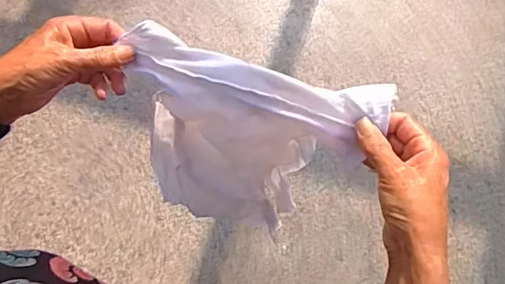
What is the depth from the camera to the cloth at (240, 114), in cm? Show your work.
Opposite edges: (117, 42), (390, 114)
Real span across the line of sight ≈ 34.9 cm
Apparent span = √((390 - 117)² + (114 - 42)²) = 282 px
Focal length ≈ 480 px
Depth = focal length × real span / apparent span = 480 × 34.9 / 282 = 59.4 cm
